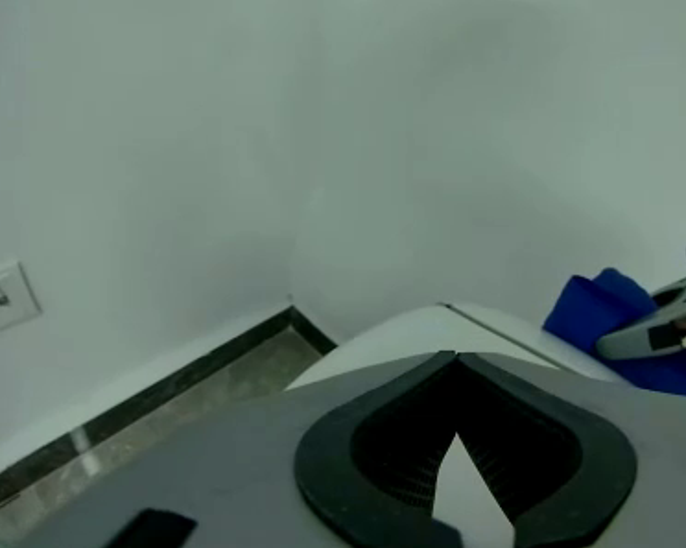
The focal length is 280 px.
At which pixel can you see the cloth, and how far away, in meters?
(605, 310), 0.166 meters

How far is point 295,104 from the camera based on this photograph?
52.8 centimetres

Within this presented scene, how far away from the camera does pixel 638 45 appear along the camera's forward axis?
0.143 meters

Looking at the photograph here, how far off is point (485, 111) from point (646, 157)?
255 millimetres

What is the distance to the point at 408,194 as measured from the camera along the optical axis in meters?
0.491

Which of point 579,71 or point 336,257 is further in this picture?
point 336,257

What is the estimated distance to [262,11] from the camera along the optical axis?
1.165 ft

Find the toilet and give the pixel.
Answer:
(406, 342)

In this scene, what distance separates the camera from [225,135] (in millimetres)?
478

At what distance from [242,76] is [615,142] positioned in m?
0.604

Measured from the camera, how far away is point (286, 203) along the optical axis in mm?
684

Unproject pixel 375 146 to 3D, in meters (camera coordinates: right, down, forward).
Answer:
(0.051, -0.240, 0.498)

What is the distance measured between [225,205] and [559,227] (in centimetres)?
61.5

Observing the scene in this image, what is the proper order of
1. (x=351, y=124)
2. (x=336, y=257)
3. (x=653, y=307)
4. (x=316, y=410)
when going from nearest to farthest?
1. (x=316, y=410)
2. (x=653, y=307)
3. (x=351, y=124)
4. (x=336, y=257)

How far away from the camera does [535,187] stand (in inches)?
13.10

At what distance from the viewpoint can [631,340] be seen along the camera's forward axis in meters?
0.139

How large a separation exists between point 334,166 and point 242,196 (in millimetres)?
201

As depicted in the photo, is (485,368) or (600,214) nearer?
(485,368)

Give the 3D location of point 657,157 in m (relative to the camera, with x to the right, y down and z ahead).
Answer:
(0.406, -0.142, 0.190)
